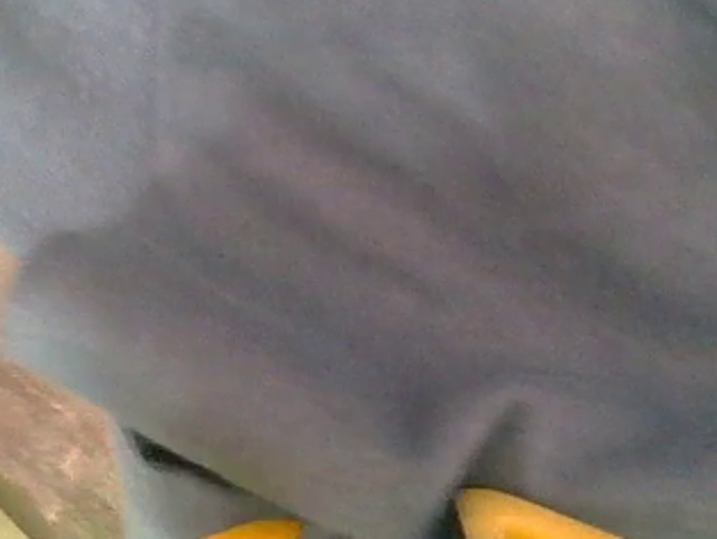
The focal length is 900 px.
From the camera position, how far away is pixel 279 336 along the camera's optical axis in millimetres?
115

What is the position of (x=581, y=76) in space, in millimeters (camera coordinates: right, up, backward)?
(25, 22, -99)

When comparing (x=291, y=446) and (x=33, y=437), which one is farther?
(x=33, y=437)

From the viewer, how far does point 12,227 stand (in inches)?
5.06

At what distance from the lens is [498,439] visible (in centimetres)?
10.8

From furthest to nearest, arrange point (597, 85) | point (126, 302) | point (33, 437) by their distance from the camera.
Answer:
point (33, 437)
point (126, 302)
point (597, 85)

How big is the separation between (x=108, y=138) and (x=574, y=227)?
2.42 inches

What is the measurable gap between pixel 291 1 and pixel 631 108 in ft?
0.134

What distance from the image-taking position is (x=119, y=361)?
0.117 meters

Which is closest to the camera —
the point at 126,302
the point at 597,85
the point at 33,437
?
the point at 597,85

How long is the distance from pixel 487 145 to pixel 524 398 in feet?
0.102

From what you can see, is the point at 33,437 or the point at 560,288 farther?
the point at 33,437

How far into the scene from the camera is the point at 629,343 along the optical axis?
0.360 feet

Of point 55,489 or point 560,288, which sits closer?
point 560,288

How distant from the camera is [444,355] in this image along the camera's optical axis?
0.112m

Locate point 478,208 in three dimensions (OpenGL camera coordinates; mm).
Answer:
(15, 7, -109)

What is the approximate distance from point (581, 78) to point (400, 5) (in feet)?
0.072

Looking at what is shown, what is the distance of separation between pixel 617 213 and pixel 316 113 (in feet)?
0.124

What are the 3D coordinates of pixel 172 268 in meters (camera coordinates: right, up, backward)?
(-0.025, 0.000, -0.120)

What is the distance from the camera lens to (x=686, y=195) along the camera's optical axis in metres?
0.103

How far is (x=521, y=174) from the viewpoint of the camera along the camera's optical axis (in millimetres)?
106

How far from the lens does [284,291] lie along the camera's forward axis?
0.116m

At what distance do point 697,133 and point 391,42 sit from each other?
1.42 inches
